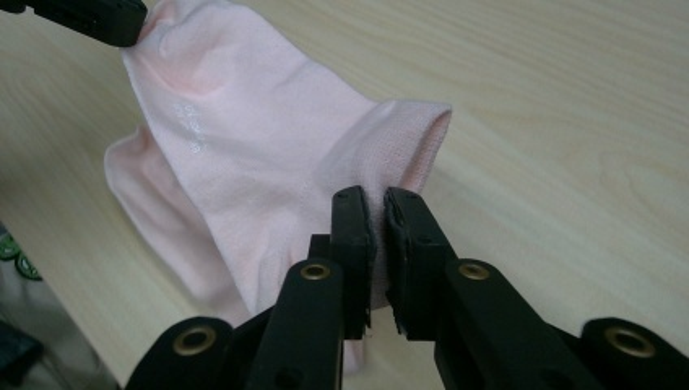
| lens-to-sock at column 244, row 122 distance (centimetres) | 14.5 |
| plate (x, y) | Plate not found. |
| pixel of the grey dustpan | No grey dustpan in this image. |
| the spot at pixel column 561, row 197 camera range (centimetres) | 19.1 |
